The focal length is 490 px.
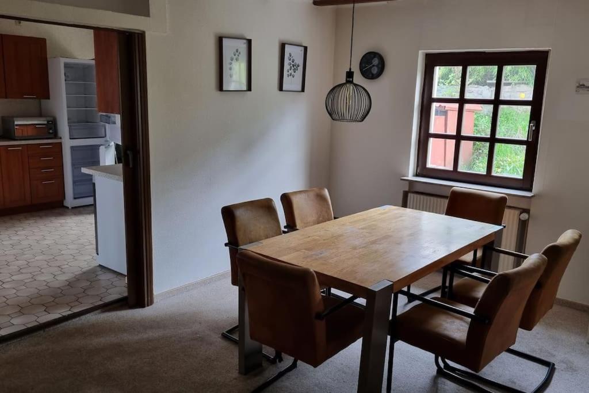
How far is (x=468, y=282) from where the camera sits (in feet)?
10.1

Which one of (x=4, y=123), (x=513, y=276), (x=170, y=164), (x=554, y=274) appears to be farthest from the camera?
(x=4, y=123)

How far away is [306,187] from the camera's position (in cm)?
494

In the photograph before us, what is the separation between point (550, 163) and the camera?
382 centimetres

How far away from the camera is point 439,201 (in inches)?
173

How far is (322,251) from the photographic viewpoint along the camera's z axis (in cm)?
264

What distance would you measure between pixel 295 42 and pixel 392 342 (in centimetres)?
290

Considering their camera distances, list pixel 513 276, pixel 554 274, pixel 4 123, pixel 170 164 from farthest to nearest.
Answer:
pixel 4 123
pixel 170 164
pixel 554 274
pixel 513 276

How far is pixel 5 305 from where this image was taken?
3.56m

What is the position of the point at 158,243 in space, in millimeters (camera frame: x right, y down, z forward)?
(-998, 342, 3623)

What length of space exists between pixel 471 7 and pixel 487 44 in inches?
13.2

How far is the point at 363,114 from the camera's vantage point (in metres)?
3.38

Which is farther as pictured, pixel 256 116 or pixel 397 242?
pixel 256 116

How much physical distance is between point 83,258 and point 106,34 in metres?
2.03

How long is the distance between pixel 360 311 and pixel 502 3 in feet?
9.33

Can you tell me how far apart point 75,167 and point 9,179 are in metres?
0.76

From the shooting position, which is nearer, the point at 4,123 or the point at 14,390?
the point at 14,390

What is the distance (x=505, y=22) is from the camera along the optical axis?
3908 mm

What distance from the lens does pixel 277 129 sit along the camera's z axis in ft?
14.5

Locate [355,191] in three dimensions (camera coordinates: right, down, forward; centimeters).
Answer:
(61, -5, 499)

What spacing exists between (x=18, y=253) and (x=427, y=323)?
13.0 ft

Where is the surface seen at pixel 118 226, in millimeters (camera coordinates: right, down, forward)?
(-1452, 247, 4082)

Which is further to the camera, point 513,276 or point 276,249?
point 276,249
